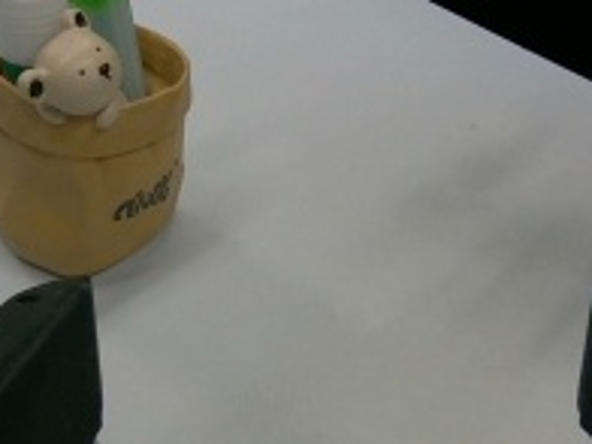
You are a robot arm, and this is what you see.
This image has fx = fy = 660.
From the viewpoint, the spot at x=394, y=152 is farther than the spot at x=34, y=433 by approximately 12.7 in.
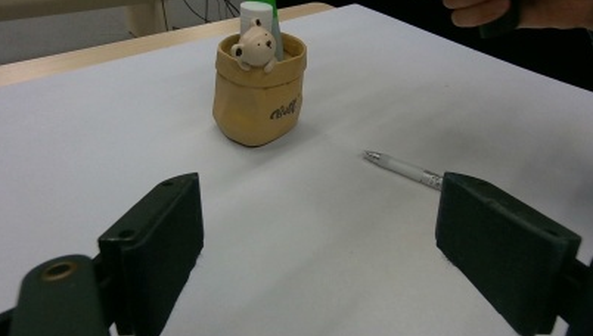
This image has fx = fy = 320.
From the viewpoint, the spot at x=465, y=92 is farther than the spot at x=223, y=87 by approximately 5.7 in.
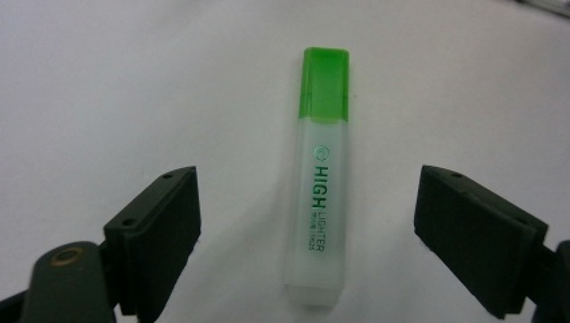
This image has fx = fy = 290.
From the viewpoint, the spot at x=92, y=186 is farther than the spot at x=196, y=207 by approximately 2.0 in.
